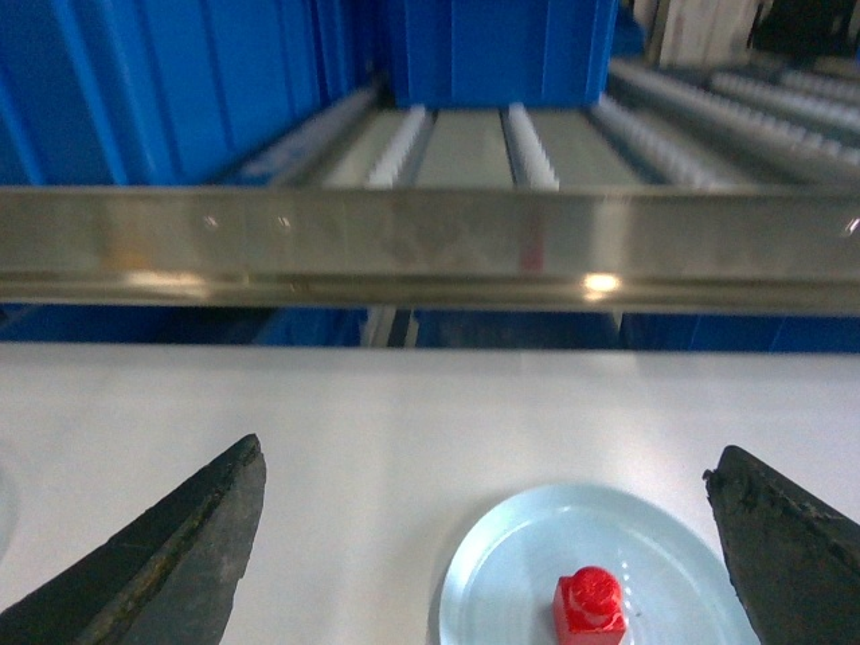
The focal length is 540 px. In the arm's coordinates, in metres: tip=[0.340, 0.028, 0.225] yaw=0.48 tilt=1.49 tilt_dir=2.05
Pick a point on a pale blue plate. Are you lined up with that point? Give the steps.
Pale blue plate: pixel (499, 591)
Going straight down, the gripper lands: below the image
Gap right in the image ≈ 0.022 m
Gap up in the image ≈ 0.118 m
Image right, in the arm's axes = (cos(yaw), sin(yaw)) = (cos(0.48), sin(0.48)) = (0.887, 0.462)
Image up, in the arm's axes = (-sin(yaw), cos(yaw)) = (-0.462, 0.887)
Move = gap right × image right + gap up × image up = 0.022 × (0.887, 0.462) + 0.118 × (-0.462, 0.887) = (-0.035, 0.115) m
New position = tip + move = (0.340, 0.028) + (-0.035, 0.115) = (0.305, 0.143) m
Length of the move = √((-0.035)² + 0.115²) = 0.120 m
Lined up (within 0.02 m)? 0.120 ≥ 0.02, so no
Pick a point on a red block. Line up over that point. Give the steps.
Red block: pixel (590, 605)
Going straight down, the gripper lands: below the image
Gap right in the image ≈ 0.067 m
Gap up in the image ≈ 0.089 m
Image right, in the arm's axes = (cos(yaw), sin(yaw)) = (cos(0.48), sin(0.48)) = (0.887, 0.462)
Image up, in the arm's axes = (-sin(yaw), cos(yaw)) = (-0.462, 0.887)
Move = gap right × image right + gap up × image up = 0.067 × (0.887, 0.462) + 0.089 × (-0.462, 0.887) = (0.018, 0.110) m
New position = tip + move = (0.340, 0.028) + (0.018, 0.110) = (0.358, 0.138) m
Length of the move = √(0.018² + 0.110²) = 0.111 m
Lined up already (within 0.02 m)? 0.111 ≥ 0.02, so no
